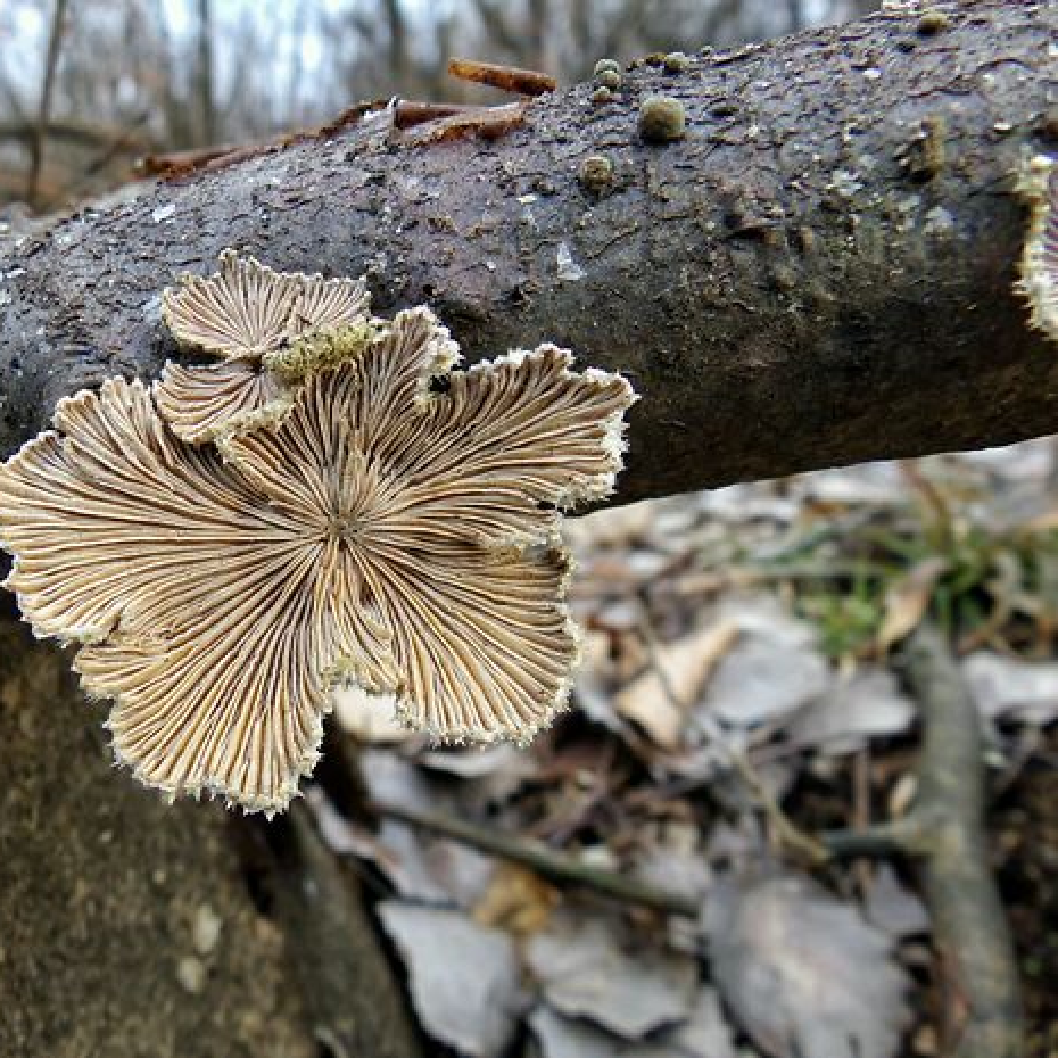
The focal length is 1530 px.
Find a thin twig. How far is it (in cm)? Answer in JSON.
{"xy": [547, 861], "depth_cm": 25.3}
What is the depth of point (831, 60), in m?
0.152
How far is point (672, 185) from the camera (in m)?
0.151
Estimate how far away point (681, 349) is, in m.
0.152
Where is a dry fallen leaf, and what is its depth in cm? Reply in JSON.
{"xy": [610, 977], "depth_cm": 23.9}
